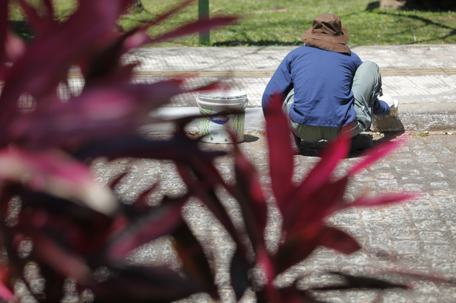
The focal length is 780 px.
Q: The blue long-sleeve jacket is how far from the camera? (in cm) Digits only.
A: 471
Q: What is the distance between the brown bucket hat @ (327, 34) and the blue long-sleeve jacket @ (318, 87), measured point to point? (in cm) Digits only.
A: 39
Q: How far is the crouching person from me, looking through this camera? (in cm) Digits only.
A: 471
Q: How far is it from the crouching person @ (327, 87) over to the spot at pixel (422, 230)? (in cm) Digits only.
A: 118
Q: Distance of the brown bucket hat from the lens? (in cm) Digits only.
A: 488
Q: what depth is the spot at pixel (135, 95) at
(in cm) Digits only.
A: 202
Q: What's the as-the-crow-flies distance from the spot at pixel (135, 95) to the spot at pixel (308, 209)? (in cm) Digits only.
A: 55
